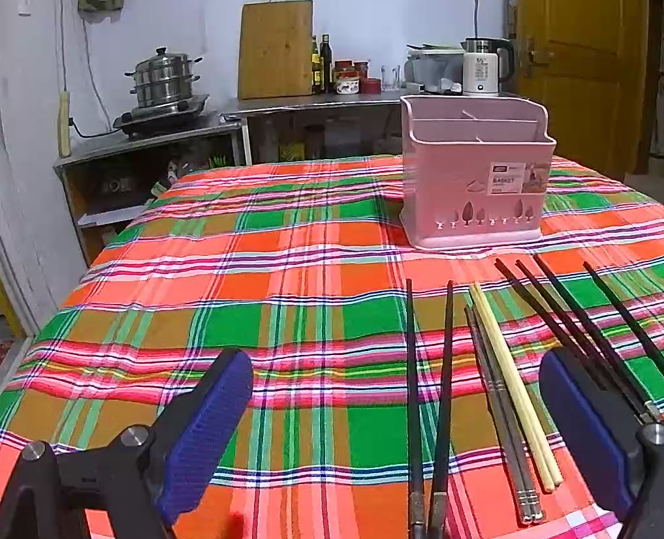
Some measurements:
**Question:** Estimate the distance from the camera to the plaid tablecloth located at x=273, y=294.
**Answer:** 34.0 cm.

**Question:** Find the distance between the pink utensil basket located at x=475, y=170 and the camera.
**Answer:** 35.0 cm.

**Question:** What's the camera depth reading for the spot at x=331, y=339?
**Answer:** 29.0 cm.

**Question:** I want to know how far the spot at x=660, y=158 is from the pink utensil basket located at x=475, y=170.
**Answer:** 375.2 cm.

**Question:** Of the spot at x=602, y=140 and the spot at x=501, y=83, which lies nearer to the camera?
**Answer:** The spot at x=501, y=83.

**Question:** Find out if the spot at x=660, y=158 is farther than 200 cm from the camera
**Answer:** Yes.

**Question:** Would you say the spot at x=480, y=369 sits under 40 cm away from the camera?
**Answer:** Yes.

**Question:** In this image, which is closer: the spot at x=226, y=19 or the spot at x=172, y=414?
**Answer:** The spot at x=172, y=414.

